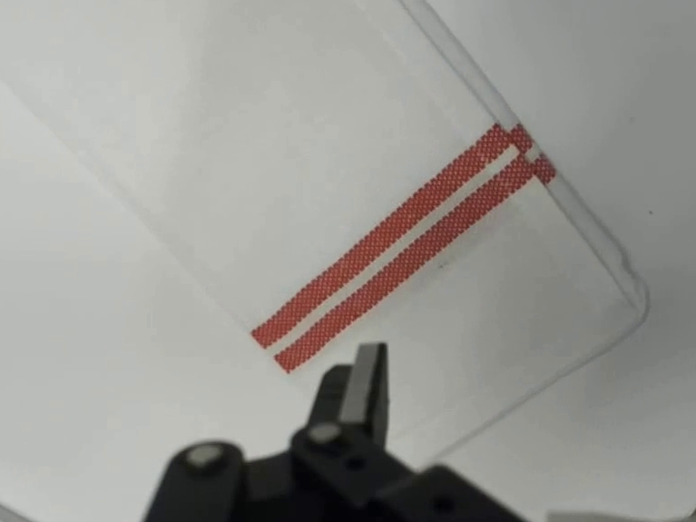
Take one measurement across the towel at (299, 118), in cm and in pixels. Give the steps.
True size ≈ 13.4 cm
Endpoints: (166, 245), (408, 16)
Size in the image = √((408 - 166)² + (245 - 16)²) = 333 px
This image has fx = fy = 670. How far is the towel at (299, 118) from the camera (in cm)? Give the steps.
Distance from the camera = focal length × true size / size in the image = 670 × 13.4 / 333 = 27.0 cm
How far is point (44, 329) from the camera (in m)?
0.292
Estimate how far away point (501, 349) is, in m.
0.283
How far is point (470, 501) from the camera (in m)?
0.093
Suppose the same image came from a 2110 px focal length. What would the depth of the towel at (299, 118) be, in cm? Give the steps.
Distance from the camera = focal length × true size / size in the image = 2110 × 13.4 / 333 = 84.9 cm
